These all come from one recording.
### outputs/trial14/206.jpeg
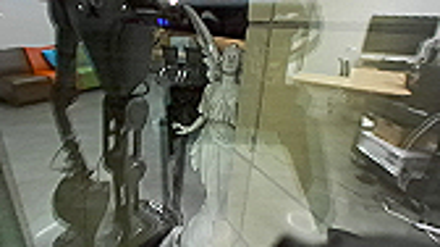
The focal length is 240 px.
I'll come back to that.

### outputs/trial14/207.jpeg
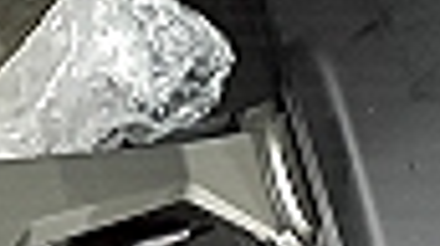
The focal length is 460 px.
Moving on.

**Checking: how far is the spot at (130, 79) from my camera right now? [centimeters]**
About 31.1 cm.

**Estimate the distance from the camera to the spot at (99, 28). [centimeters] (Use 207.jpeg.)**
About 29.6 cm.

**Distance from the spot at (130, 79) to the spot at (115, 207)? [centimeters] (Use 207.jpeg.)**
About 13.2 cm.

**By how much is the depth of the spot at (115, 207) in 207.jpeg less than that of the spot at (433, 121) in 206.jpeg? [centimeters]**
11.7 cm.

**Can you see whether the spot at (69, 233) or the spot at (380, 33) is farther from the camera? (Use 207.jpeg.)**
The spot at (380, 33).

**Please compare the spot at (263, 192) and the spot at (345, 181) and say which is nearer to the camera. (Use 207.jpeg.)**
The spot at (263, 192).

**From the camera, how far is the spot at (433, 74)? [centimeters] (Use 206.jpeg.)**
About 31.8 cm.

